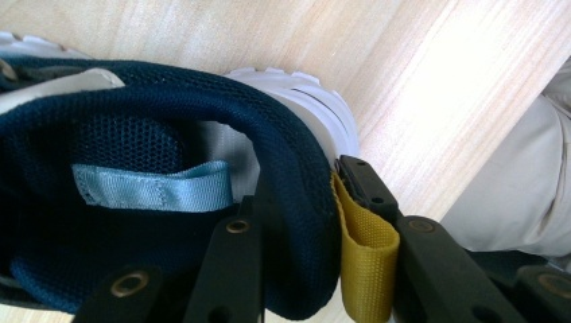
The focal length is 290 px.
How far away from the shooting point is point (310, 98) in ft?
0.487

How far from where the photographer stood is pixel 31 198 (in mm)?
95

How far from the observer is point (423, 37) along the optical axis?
162mm

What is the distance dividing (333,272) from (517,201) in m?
0.294

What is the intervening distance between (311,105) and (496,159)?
0.753 ft

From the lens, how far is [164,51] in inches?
5.74

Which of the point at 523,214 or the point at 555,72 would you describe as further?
the point at 523,214

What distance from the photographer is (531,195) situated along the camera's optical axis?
278 millimetres

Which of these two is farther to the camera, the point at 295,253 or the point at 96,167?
the point at 96,167

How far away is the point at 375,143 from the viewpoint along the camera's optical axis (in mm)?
177

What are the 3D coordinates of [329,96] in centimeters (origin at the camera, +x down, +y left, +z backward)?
(-3.5, -2.3, -15.8)

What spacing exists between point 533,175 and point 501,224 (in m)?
0.056

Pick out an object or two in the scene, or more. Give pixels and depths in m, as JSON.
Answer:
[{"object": "white lugged sole", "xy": [314, 105], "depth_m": 0.148}]

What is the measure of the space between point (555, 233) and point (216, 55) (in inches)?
14.43

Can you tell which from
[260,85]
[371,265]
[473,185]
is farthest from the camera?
[473,185]

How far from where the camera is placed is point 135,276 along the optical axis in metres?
0.058

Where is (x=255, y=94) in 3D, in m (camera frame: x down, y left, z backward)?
(-0.020, 0.009, -0.087)

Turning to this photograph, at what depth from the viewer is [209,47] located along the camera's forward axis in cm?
14.8
